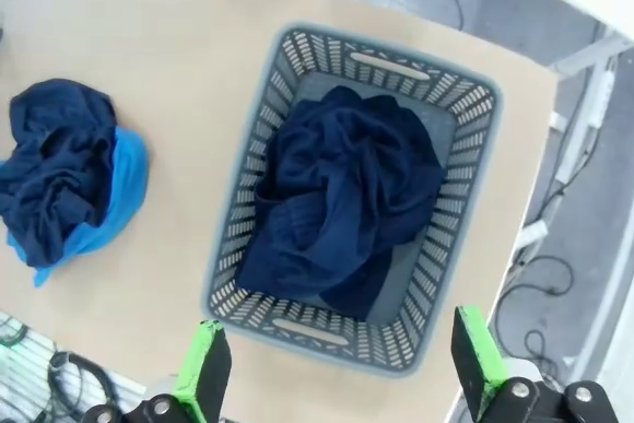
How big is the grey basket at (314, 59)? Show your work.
Physical size: about 31.7 cm
Opposite edges: (303, 351), (396, 48)
Size in the image = sqrt((396 - 303)^2 + (351 - 48)^2) = 317 px
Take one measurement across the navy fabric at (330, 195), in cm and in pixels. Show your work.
Physical size: about 18.8 cm
Opposite edges: (263, 177), (427, 222)
Size in the image = sqrt((427 - 263)^2 + (222 - 177)^2) = 170 px
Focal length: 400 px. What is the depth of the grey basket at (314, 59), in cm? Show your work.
Distance from the camera = focal length * physical size / size in the image = 400 * 31.7 / 317 = 40.0 cm
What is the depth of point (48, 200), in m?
0.359
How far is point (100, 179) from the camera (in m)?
0.397
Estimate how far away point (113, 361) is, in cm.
49.8
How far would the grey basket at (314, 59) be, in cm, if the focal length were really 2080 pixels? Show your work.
Distance from the camera = focal length * physical size / size in the image = 2080 * 31.7 / 317 = 208.0 cm
